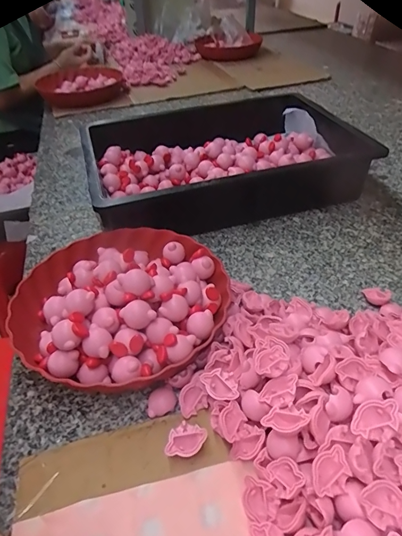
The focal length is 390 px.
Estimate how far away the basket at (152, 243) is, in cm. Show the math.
Endpoints: (8, 306), (229, 304)
Actual size: about 25.7 cm
Apparent size = sqrt((229 - 8)^2 + (306 - 304)^2) = 221 px
Depth = focal length * actual size / apparent size = 390 * 25.7 / 221 = 45.4 cm
